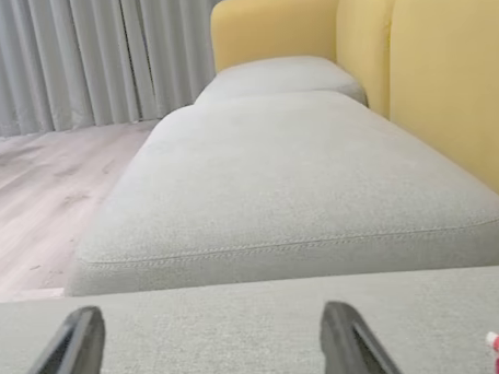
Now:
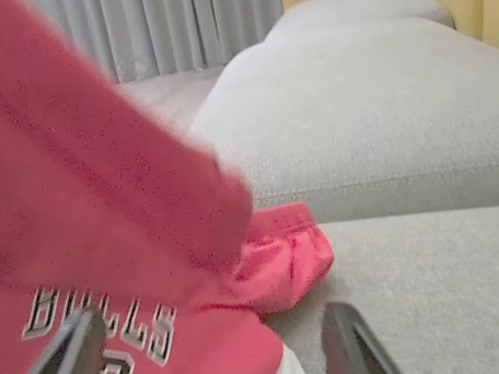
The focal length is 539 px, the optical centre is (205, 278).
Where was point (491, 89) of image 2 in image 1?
[384, 164]
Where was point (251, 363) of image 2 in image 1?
moved
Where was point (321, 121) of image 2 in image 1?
[233, 187]
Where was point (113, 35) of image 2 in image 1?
[50, 85]
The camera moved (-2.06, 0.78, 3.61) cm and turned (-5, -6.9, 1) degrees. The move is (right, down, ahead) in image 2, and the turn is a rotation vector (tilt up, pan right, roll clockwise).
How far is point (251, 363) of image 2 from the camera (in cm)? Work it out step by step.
Match in image 1: it moved, so can't triangulate
Depth ≈ 21.5 cm
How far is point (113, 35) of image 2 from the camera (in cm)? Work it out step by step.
Match in image 1: (50, 85)
Lens distortion: small
Without the rotation = (50, 85) rotated by (5, 6.9, -1) degrees = (110, 39)
Disparity in y = 39 − 35 = 4 px, too small to triangulate
Depth ≈ 367.2 cm
